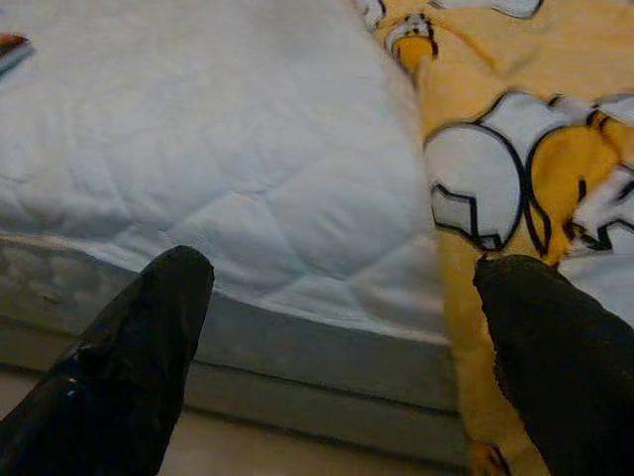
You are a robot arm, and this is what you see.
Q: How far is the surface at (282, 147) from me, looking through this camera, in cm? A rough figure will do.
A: Looks like 40 cm.
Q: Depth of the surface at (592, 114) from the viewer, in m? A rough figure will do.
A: Close to 0.32 m.
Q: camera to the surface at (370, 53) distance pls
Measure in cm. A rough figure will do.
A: That's 51 cm.
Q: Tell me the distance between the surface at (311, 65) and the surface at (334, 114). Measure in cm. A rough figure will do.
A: Just about 12 cm.
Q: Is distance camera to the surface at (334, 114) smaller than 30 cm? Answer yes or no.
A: No
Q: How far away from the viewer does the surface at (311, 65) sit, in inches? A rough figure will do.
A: Looks like 20 in.
